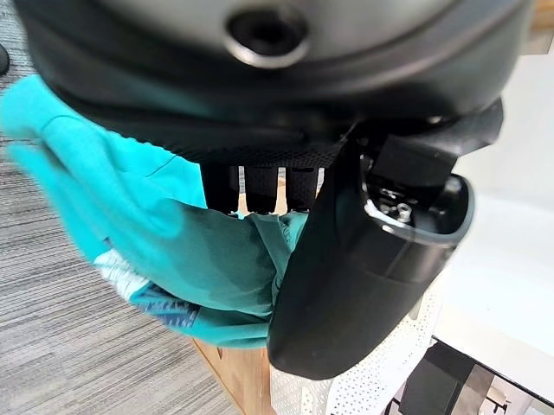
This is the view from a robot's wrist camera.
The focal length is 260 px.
If I'm looking through this camera, how far away is the point at column 344, row 19? Tell me briefly. Answer: Approximately 4.0 centimeters.
What depth does the camera see the point at column 127, row 89 at? Answer in a sentence. Answer: I'd estimate 4.8 centimeters.
Depth reading at the point at column 372, row 305? Tell me briefly. Answer: Estimated at 6.3 centimeters.
Based on this photo, what's the distance between the point at column 372, row 305 and the point at column 127, row 89? Tell me briefly. Answer: 6.9 centimeters or so.
How far does the point at column 132, row 334 lie from the point of view of this shot? Answer in a sentence. Answer: The depth is 70.6 centimeters.
Please compare the point at column 16, row 349 and the point at column 314, row 341 and say which is nearer to the camera. Answer in a sentence. Answer: The nearer one is the point at column 314, row 341.
Based on this photo, what's the distance between the point at column 344, row 19 and the point at column 314, row 341? Tell me briefly. Answer: 7.6 centimeters
